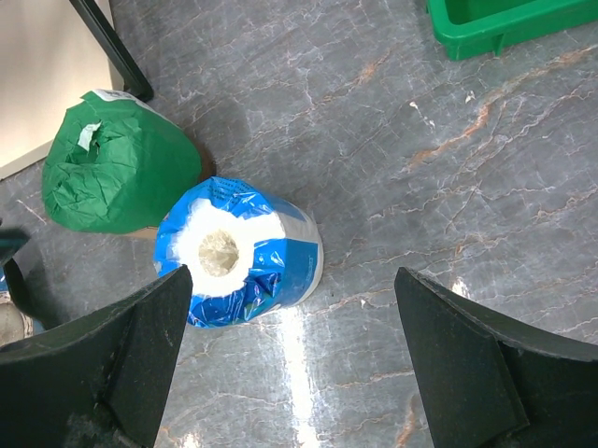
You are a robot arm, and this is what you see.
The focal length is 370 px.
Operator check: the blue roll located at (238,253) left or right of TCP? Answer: Left.
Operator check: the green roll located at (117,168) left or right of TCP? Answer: Left.
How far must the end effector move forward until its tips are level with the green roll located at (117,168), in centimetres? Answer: 13.8 centimetres.
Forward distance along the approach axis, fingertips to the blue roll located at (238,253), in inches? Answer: 3.0 inches.
